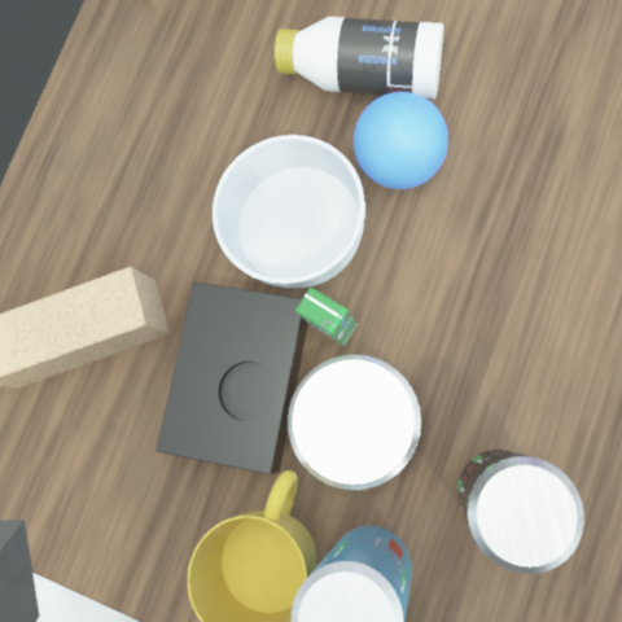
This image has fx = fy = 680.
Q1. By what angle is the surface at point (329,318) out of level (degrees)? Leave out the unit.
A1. 1

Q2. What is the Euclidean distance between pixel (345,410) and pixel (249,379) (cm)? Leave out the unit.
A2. 7.2

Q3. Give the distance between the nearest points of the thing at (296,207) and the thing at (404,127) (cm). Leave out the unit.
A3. 0.6

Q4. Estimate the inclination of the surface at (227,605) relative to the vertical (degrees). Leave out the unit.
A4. 5

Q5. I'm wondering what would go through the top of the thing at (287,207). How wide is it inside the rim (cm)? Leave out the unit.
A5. 9.7

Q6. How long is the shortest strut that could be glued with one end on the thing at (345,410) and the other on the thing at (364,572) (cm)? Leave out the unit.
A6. 2.5

